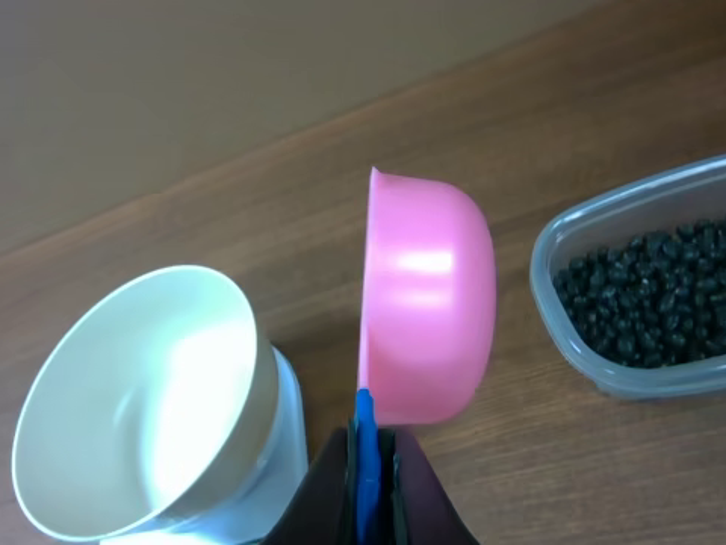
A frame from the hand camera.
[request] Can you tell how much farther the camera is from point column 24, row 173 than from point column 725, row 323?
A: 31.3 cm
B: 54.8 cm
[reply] A: 31.3 cm
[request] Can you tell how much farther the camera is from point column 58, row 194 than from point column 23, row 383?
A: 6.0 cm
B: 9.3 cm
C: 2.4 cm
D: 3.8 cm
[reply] B: 9.3 cm
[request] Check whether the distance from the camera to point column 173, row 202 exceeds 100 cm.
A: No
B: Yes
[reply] A: No
